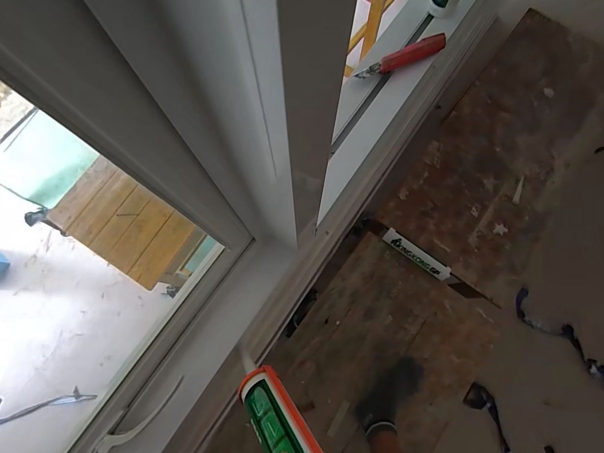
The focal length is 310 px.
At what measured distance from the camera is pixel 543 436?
1.375 metres

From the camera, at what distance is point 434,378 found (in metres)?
0.848

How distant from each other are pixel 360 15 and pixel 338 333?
137.6cm

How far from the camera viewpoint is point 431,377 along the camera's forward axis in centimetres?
84.9

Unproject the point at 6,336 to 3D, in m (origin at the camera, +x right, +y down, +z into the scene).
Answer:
(-1.444, 0.537, 1.489)

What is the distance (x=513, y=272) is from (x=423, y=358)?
0.384 m

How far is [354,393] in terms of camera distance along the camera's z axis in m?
0.844

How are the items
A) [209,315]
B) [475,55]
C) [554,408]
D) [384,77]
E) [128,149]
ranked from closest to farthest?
[128,149], [209,315], [384,77], [554,408], [475,55]

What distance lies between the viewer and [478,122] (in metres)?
1.027

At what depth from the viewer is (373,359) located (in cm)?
86.7

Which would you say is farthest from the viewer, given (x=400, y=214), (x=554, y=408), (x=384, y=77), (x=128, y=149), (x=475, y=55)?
(x=475, y=55)

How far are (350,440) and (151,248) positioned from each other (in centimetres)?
81.1

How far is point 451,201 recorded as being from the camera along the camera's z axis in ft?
3.197

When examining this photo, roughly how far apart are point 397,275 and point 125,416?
30.50 inches

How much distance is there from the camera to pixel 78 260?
1.575 metres

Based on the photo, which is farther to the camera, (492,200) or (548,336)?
(548,336)

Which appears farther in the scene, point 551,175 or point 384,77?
point 551,175

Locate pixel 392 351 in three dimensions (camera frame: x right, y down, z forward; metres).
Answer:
(0.259, 0.356, 0.872)

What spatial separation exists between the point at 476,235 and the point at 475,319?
0.834ft

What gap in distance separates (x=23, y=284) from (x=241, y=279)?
5.851 feet

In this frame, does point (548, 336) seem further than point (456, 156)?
Yes

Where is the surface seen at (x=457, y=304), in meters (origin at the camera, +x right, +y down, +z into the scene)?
(0.455, 0.228, 0.893)

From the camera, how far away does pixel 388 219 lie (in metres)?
0.971
